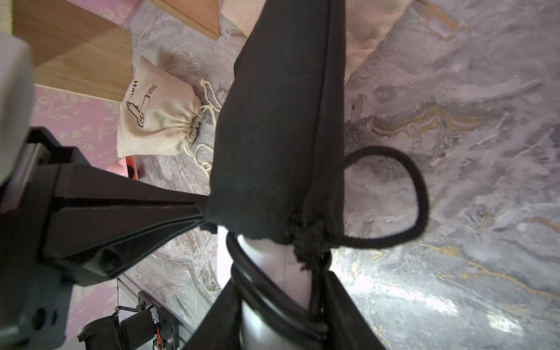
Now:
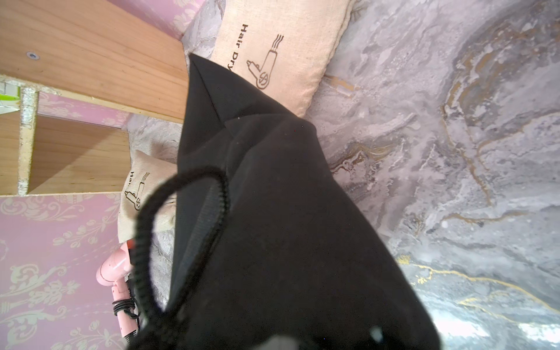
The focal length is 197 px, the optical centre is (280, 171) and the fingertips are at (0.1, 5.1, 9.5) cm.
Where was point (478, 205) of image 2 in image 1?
out of view
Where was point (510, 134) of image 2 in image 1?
out of view
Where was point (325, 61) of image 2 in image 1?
out of view
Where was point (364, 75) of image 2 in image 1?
[481, 9]
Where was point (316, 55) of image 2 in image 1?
out of view
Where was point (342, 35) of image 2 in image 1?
out of view
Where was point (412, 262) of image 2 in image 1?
[460, 255]
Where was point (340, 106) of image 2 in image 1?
[426, 50]
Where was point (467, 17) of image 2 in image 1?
out of view
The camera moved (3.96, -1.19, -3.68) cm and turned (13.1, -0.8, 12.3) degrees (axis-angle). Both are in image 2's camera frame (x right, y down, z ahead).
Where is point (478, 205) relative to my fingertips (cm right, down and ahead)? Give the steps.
Match in image 1: out of view, so can't triangulate
Depth by eye ≈ 15.0 cm
Right of the camera ≈ 15.1 cm
Down from the camera ≈ 2.4 cm
From the fingertips = (right, down, depth) − fingertips = (15.1, 2.4, 15.0) − (0.1, 5.1, 9.5) = (15.0, -2.7, 5.5) cm
Between the fingers? no
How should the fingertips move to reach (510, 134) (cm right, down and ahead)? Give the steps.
Match in image 1: out of view, so can't triangulate
Depth by eye ≈ 14.1 cm
Right of the camera ≈ 16.6 cm
Down from the camera ≈ -2.5 cm
From the fingertips = (right, down, depth) − fingertips = (16.6, -2.5, 14.1) − (0.1, 5.1, 9.5) = (16.5, -7.6, 4.6) cm
Between the fingers? no
